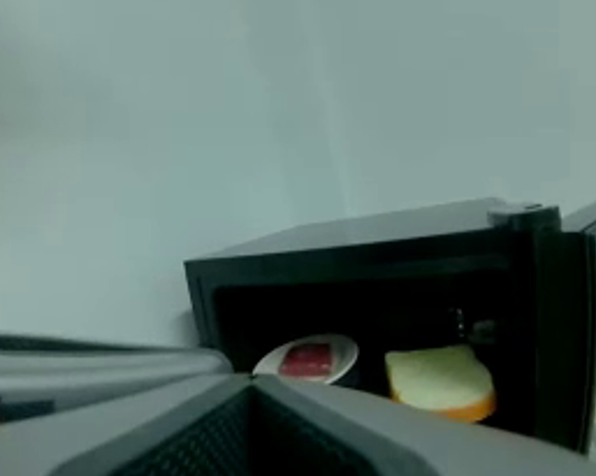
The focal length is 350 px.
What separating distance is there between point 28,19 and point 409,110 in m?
0.776

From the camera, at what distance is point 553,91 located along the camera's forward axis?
0.672 meters

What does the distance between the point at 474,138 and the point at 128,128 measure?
0.728m

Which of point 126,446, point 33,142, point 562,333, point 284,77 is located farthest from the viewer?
point 284,77

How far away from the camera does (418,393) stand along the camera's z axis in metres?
0.335

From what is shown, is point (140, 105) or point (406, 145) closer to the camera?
point (140, 105)

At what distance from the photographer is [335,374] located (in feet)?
1.344

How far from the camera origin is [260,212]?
79.9 centimetres

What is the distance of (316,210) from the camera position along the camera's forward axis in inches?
36.02

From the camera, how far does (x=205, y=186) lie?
634 millimetres

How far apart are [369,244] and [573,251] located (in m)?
0.166

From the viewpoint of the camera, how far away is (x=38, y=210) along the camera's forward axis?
0.346 m

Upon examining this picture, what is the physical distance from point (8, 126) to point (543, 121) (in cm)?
97.9

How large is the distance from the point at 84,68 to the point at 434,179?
29.60 inches

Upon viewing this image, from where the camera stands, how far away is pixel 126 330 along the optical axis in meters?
0.449

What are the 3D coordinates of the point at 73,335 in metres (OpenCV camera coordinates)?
(-0.272, 0.125, 0.374)

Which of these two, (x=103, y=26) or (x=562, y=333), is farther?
(x=103, y=26)

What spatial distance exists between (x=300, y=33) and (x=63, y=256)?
31.46 inches

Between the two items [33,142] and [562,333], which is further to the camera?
[33,142]

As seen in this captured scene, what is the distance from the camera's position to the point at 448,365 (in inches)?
14.30

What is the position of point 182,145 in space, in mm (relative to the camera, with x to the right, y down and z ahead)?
(-204, -164, 584)

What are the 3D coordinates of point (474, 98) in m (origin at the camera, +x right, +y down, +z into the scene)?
(0.414, -0.313, 0.741)

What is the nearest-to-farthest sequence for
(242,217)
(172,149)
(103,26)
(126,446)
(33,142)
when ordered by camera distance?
(126,446)
(33,142)
(103,26)
(172,149)
(242,217)
